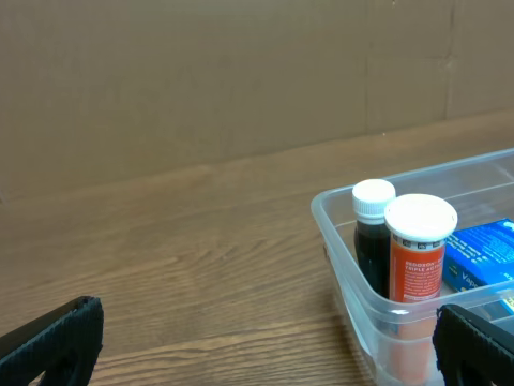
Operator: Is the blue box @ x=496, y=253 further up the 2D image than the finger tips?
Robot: Yes.
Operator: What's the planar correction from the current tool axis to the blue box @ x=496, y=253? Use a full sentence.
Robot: The in-plane displacement from the gripper axis to the blue box @ x=496, y=253 amounts to 18.3 centimeters right and 9.2 centimeters down.
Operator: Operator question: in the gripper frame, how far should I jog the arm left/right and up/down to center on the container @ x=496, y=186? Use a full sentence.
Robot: To center the container @ x=496, y=186 on the tool axis, the gripper moves 20.1 centimeters right and 5.5 centimeters down.
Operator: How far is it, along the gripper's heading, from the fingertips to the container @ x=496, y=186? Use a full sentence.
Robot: The container @ x=496, y=186 lies ahead of the gripper tips, along the gripper axis, by 20.6 centimeters.
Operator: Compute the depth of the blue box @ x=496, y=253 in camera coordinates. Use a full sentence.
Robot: The camera is separated from the blue box @ x=496, y=253 by 27.7 centimeters.
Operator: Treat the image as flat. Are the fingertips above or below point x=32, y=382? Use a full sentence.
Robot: The fingertips appear above point x=32, y=382 in the image.
